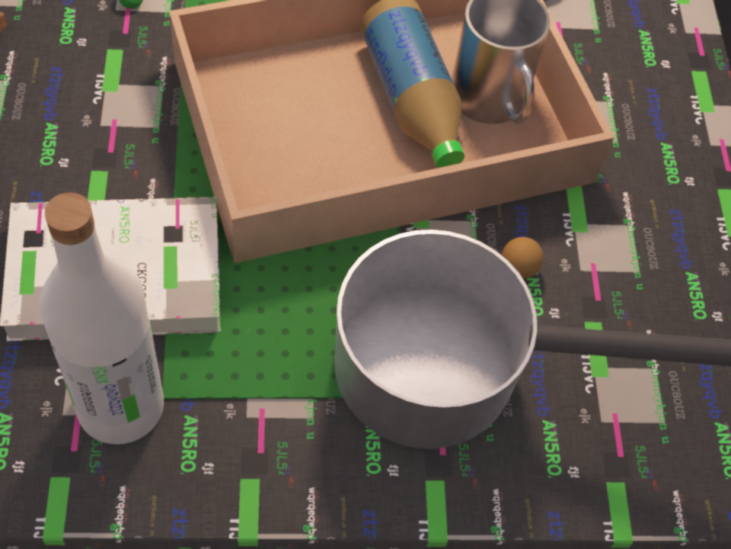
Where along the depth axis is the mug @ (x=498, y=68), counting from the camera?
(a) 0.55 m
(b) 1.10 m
b
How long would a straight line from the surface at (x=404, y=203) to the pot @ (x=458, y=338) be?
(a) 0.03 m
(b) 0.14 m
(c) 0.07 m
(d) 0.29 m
b
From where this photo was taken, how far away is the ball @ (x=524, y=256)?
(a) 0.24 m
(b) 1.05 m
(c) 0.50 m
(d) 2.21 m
b
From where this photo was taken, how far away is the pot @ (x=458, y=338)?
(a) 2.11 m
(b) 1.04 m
b
